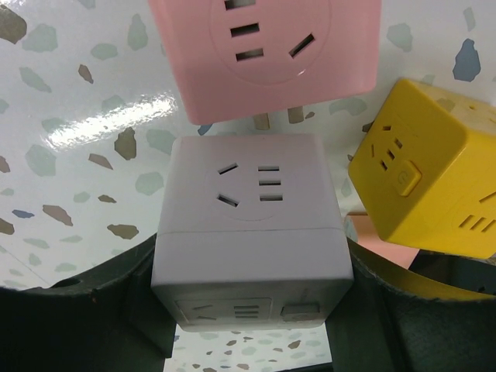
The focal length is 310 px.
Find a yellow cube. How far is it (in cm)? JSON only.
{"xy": [422, 167], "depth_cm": 12.2}
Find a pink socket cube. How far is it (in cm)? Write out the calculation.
Position in the image: (246, 57)
Edges: (170, 62), (377, 62)
Size in the image = 377 - 170 = 207 px
Actual size ~ 5.8 cm
Distance from the camera = focal length * actual size / size in the image = 310 * 5.8 / 207 = 8.7 cm
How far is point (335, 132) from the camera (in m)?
0.166
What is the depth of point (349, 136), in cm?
16.8
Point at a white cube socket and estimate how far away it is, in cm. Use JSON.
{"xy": [252, 255], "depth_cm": 9.0}
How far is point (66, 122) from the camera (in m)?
0.153
